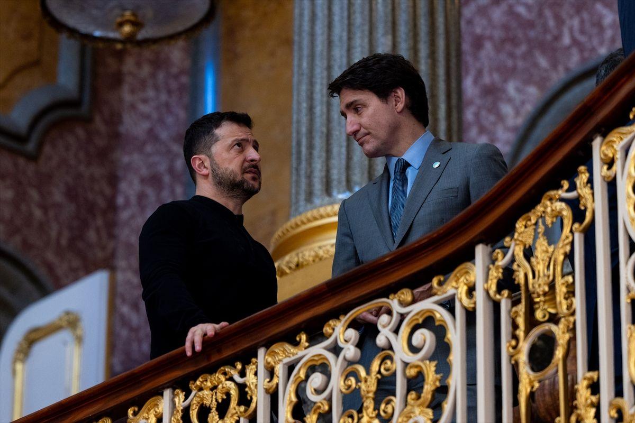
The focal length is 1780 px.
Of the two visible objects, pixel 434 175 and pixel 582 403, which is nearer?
pixel 582 403

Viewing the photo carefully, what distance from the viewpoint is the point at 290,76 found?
41.5 feet

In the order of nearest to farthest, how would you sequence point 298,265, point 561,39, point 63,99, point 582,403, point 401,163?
point 582,403
point 401,163
point 298,265
point 561,39
point 63,99

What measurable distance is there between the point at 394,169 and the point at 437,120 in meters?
2.71

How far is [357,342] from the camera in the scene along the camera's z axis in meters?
4.65

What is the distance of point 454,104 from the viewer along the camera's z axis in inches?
315

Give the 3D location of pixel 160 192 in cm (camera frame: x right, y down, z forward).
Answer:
(-124, -15, 1395)

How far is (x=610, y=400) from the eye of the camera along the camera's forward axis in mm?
3567

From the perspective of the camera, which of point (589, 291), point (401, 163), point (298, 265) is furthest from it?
point (298, 265)

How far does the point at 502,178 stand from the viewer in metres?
4.07

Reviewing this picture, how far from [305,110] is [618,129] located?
456 cm

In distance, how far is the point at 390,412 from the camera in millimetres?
4205

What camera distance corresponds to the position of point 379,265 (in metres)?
4.38

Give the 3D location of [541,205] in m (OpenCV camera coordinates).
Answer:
(0.50, -0.01, 4.00)

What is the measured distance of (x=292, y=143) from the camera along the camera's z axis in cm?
843

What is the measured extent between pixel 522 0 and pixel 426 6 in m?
3.38

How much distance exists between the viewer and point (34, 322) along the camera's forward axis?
12.6 m

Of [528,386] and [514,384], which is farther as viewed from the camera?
[514,384]

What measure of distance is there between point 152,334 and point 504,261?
1627mm

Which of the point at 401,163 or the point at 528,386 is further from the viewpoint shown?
the point at 401,163

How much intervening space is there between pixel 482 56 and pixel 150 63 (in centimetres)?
379

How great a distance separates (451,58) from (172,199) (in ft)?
19.1

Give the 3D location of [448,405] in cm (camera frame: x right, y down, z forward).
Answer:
(30, 44, 405)
